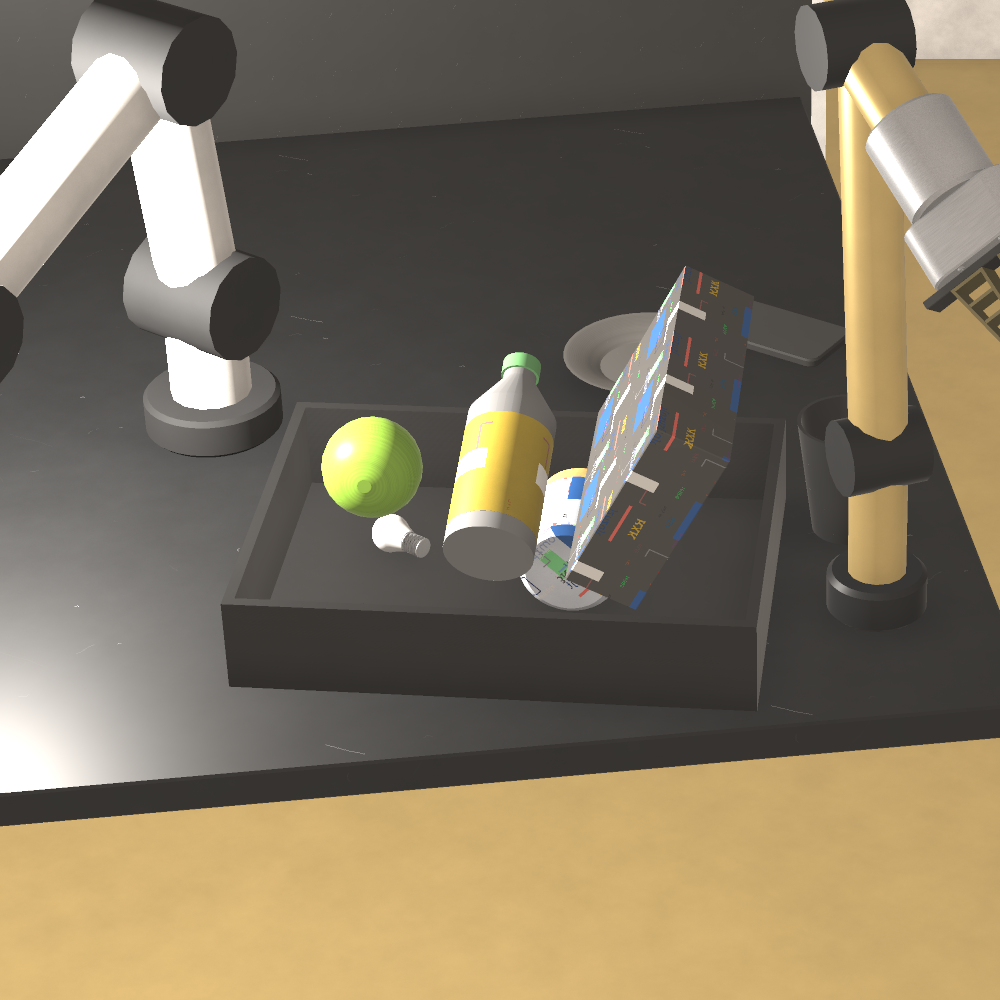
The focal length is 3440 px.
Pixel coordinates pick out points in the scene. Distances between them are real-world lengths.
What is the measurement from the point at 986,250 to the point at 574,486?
532mm

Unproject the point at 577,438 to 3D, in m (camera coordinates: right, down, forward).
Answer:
(0.063, -0.050, 2.791)

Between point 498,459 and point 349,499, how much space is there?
6.24 inches

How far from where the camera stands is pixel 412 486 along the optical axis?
2.722 meters

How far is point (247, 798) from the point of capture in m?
2.526

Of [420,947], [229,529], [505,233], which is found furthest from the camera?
[420,947]

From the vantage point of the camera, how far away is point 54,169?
2.657 meters

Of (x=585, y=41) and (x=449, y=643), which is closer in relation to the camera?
(x=449, y=643)

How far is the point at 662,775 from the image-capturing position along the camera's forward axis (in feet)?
12.159

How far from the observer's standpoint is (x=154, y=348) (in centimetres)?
306.2

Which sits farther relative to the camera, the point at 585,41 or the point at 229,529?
the point at 585,41

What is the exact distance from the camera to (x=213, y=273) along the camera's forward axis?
9.265ft

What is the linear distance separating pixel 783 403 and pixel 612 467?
38.9 cm

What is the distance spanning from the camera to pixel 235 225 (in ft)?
10.691

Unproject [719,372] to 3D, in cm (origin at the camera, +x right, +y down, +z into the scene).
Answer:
(16.3, -9.5, 256.1)

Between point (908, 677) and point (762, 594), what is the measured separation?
12.9 centimetres

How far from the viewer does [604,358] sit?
3.003 meters
